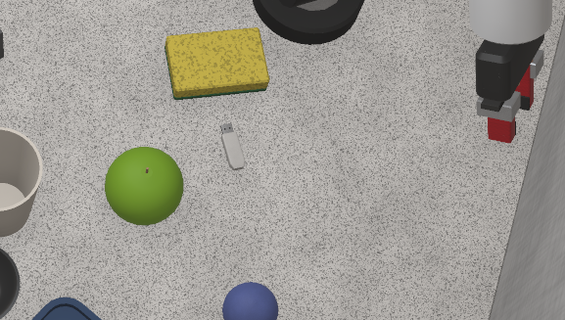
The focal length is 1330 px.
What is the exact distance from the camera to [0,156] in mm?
1336

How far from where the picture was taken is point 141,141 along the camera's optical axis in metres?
1.432

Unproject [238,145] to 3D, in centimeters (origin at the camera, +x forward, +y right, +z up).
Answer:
(143.8, -4.8, 1.6)

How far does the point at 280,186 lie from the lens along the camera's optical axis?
56.61 inches

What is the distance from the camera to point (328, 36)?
1.498m

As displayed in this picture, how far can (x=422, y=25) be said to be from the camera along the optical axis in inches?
60.89

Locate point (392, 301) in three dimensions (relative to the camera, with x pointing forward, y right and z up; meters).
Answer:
(1.407, 0.116, -0.150)

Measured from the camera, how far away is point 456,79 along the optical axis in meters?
1.526

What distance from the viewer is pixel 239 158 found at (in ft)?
4.699

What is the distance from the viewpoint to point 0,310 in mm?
1323

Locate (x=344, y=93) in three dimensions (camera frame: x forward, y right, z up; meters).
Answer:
(1.495, 0.069, 0.075)

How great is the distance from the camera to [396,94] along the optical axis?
1.505 m
